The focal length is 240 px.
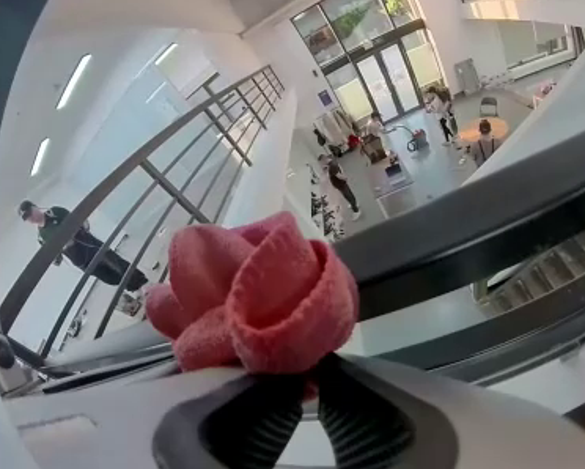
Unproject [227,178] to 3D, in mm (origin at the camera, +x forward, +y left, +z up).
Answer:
(2358, 674, 573)

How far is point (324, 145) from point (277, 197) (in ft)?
17.292

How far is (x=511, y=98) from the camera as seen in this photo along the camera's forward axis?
4.219 meters

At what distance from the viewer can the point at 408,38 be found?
4961mm

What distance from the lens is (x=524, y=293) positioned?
1.968 metres

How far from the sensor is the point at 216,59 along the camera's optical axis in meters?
3.338

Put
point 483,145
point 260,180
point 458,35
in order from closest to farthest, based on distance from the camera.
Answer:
1. point 260,180
2. point 483,145
3. point 458,35

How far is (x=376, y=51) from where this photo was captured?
5.313m

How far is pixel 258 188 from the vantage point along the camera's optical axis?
6.896 feet

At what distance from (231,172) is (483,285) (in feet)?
10.507

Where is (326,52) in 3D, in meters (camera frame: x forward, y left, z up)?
(5.441, -0.851, 4.970)

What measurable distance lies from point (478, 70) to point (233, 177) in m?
7.904

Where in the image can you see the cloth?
(255, 293)

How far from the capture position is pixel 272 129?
3380 mm

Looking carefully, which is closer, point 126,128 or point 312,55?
point 126,128

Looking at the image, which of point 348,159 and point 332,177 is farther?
point 348,159

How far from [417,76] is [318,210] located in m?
5.595

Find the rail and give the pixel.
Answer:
[557, 178]

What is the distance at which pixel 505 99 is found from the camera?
14.196 ft
